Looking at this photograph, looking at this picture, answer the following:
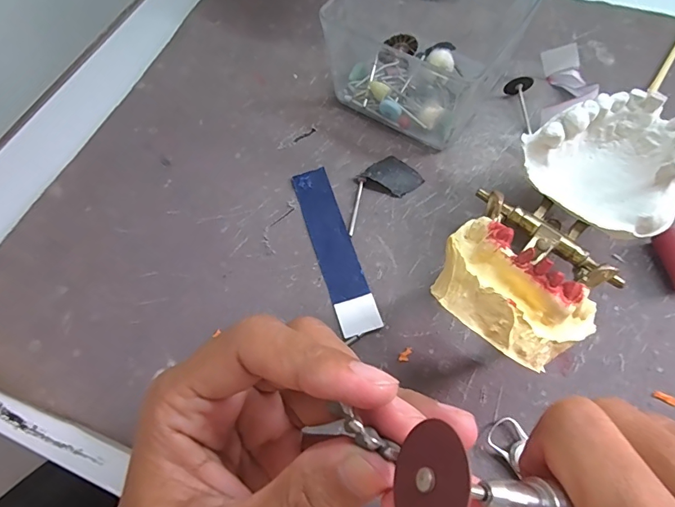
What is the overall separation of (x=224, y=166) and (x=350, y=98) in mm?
92

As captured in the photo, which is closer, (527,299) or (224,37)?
(527,299)

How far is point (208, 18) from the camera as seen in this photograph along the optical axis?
1.028 ft

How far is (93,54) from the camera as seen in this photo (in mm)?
309

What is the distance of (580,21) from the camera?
1.011 ft

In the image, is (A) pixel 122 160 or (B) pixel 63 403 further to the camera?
(A) pixel 122 160

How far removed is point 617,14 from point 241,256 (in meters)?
0.326

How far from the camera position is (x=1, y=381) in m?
0.205

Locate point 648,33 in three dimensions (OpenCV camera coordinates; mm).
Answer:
(222, -157, 300)

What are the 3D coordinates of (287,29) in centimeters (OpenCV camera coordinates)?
(-3.7, -16.6, 31.1)

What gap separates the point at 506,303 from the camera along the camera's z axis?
0.452 ft

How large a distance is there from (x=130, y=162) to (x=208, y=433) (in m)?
0.190

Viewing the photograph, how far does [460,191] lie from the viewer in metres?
0.247

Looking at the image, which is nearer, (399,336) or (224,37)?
(399,336)

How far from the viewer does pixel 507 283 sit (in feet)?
0.478

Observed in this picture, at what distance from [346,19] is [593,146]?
154mm

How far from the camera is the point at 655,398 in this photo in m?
0.195

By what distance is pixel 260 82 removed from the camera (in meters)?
0.290

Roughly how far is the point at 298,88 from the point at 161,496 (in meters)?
0.247

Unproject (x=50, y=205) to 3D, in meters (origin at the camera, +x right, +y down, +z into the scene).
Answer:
(-0.168, -0.028, 0.246)

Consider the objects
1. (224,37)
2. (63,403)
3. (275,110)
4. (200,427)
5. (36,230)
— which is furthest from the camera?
(224,37)

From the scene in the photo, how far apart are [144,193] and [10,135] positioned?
11.0 cm

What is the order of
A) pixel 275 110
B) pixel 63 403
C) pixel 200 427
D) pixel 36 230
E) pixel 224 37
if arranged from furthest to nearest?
pixel 224 37 > pixel 275 110 > pixel 36 230 > pixel 63 403 > pixel 200 427
